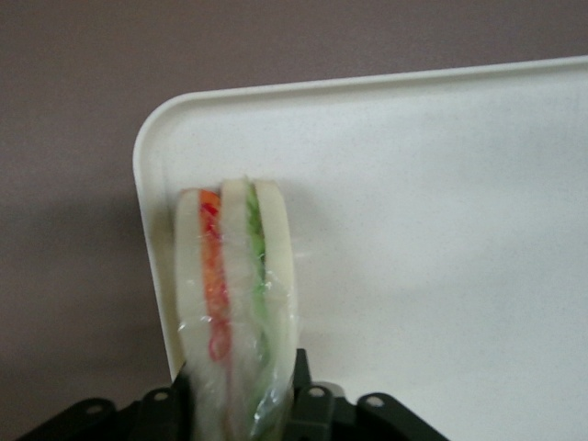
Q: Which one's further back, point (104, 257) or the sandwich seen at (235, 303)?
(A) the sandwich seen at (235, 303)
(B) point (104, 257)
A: (B) point (104, 257)
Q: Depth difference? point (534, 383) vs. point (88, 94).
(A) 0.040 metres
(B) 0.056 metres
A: (A) 0.040 metres
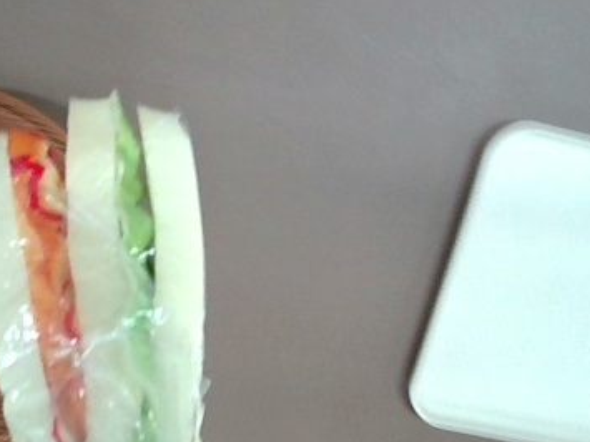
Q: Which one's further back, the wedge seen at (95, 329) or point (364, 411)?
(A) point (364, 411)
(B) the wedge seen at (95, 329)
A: (A) point (364, 411)
